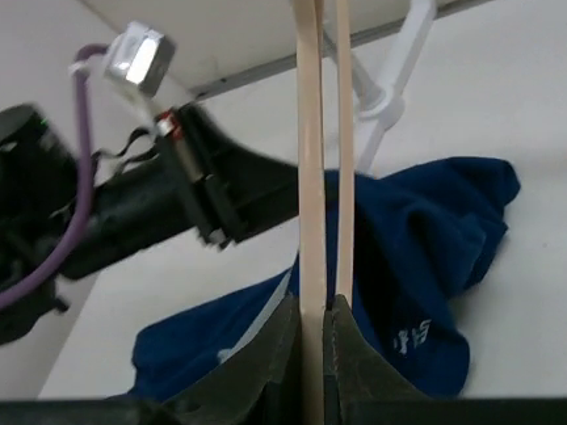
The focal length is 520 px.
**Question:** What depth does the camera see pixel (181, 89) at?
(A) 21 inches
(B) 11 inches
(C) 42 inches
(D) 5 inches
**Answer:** C

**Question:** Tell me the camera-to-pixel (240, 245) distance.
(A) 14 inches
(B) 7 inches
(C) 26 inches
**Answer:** C

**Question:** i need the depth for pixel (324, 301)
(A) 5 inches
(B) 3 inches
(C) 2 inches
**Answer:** A

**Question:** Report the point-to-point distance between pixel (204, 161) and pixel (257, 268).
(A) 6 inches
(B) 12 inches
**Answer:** B

